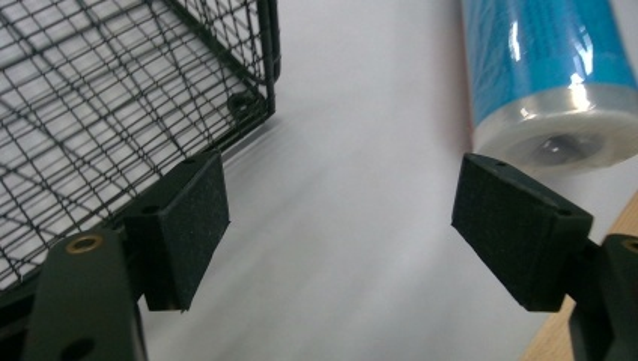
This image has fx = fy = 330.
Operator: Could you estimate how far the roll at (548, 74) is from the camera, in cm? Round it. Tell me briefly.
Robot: The depth is 12 cm.
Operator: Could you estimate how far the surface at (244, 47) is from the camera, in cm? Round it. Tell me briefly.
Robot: The depth is 18 cm.
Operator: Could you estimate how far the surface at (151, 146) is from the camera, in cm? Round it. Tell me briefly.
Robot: The depth is 15 cm.
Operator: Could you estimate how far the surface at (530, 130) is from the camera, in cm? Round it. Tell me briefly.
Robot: The depth is 12 cm.
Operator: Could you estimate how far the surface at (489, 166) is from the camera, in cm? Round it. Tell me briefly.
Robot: The depth is 9 cm.
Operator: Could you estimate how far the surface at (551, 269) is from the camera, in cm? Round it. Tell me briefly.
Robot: The depth is 7 cm.
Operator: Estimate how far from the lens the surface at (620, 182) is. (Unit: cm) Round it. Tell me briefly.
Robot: Approximately 17 cm.
